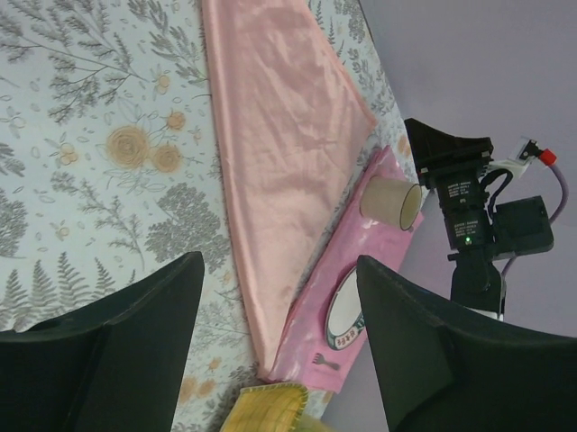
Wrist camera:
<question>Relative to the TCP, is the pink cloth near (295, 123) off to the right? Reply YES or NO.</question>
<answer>YES.</answer>
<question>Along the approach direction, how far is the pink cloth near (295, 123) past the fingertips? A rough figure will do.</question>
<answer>32 centimeters more.</answer>
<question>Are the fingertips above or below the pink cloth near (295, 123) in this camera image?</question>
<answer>In the camera image, the fingertips are below the pink cloth near (295, 123).</answer>
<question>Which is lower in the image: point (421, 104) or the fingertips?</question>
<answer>The fingertips are lower in the image.</answer>
